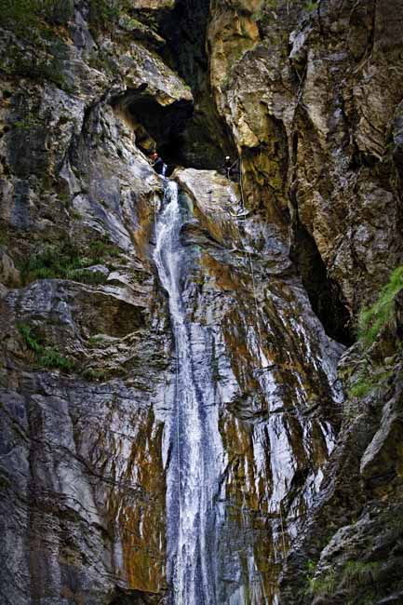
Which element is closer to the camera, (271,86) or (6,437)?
(6,437)

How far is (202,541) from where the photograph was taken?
13.4m

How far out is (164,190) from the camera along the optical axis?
2344 centimetres

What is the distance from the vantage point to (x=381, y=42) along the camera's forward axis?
1441cm

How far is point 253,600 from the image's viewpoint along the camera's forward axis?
12.6 metres

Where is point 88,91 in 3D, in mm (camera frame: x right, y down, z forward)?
(-3922, -7342, 22641)

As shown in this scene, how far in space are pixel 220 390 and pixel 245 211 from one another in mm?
8783

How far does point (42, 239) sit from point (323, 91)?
8529mm

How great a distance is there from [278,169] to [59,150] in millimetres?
7284

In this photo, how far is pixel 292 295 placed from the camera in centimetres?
1933

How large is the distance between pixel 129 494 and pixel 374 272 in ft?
22.6

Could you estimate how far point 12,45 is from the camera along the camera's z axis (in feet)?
71.4

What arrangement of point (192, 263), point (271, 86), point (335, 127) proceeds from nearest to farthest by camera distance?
point (335, 127)
point (192, 263)
point (271, 86)

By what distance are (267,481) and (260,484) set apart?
0.18 meters

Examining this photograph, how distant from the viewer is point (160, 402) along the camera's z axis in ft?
51.1

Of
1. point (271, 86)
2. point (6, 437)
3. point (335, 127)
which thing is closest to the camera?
point (6, 437)

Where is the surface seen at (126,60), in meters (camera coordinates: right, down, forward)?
(-3.08, -9.88, 26.59)

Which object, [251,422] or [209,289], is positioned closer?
[251,422]

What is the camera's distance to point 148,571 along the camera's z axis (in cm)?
1295

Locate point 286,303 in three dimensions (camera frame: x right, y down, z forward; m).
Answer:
(2.47, 0.04, 18.92)

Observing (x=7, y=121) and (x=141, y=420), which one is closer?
(x=141, y=420)

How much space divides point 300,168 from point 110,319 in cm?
627

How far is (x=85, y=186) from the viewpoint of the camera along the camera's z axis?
2034 centimetres
